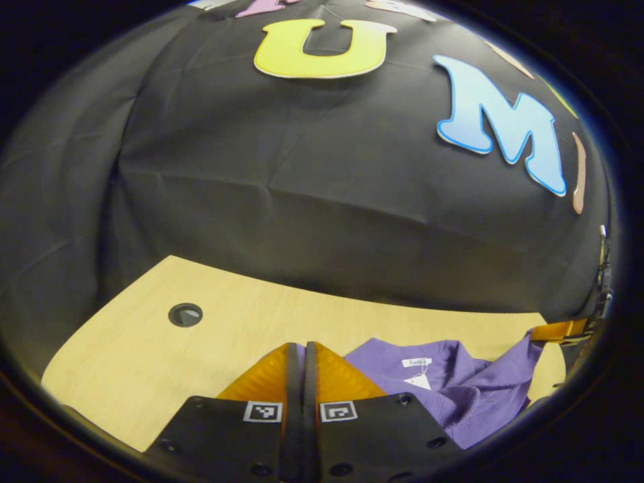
Question: From the purple garment at (449, 382), how far is the point at (434, 359)? (in cm)
Answer: Estimated: 6.3 centimeters.

Question: Please tell me whether the tan table at (153, 349) or the purple garment at (449, 382) is farther from the camera.
Answer: The purple garment is the more distant one.

Question: Give me the range from the camera to the point at (213, 232). (in cm)
Answer: Looks like 47.0 centimeters.

Question: For this photo, is the point at (325, 223) or the point at (434, 359) closer to the camera?
Answer: The point at (434, 359), it seems.

Question: What's the straight distance from the tan table at (153, 349) over to the point at (384, 169)? (in cm)
Answer: Roughly 51.0 centimeters.

